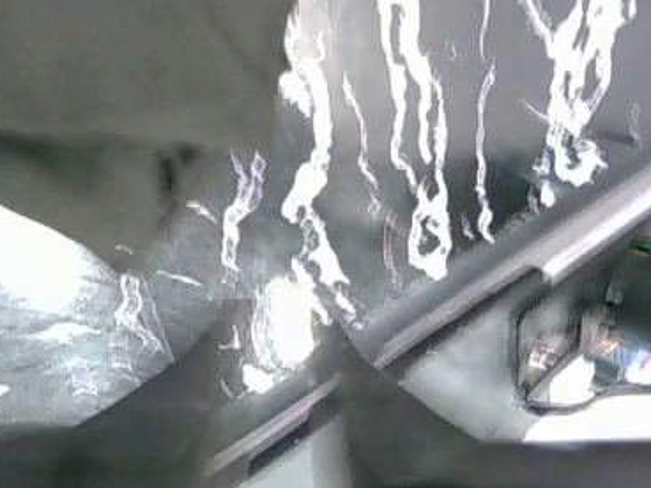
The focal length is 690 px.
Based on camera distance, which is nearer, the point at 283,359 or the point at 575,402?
the point at 283,359

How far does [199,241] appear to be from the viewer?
0.253 meters

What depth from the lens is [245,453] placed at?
0.995ft

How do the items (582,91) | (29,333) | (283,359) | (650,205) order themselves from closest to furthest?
(29,333), (283,359), (582,91), (650,205)

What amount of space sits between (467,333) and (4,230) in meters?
0.240

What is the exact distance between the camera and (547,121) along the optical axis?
0.358m

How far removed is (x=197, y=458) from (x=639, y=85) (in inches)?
15.55

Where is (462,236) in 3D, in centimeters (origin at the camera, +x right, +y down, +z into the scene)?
(6.7, -0.4, 34.6)

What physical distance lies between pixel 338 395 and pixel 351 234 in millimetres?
204

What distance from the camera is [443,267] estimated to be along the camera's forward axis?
34.4cm

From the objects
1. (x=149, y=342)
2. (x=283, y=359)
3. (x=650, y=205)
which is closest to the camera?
(x=149, y=342)

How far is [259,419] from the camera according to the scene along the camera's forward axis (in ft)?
0.991

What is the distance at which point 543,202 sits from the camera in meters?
0.378

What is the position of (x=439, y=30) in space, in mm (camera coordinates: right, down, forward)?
(48, -90, 293)

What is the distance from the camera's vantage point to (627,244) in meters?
0.429

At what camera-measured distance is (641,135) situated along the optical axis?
1.366 feet

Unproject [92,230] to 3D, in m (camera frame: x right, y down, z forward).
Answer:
(-0.078, -0.004, 0.226)

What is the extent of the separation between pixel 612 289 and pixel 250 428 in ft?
0.826

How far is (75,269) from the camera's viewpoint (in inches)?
8.93

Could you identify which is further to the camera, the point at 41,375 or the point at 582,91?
the point at 582,91

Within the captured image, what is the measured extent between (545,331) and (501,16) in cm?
18.4

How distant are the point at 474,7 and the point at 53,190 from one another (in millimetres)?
195

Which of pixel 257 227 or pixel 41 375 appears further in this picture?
pixel 257 227
